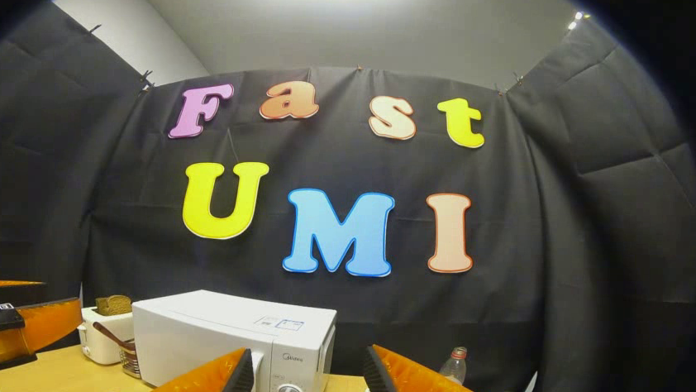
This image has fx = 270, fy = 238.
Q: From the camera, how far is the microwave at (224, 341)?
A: The microwave at (224, 341) sits about 34.0 cm away.
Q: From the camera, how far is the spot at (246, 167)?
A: The spot at (246, 167) sits about 90.7 cm away.
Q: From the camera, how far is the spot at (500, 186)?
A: The spot at (500, 186) sits about 88.2 cm away.
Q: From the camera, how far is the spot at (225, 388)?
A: The spot at (225, 388) sits about 7.7 cm away.
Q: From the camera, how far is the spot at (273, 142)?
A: The spot at (273, 142) sits about 94.8 cm away.
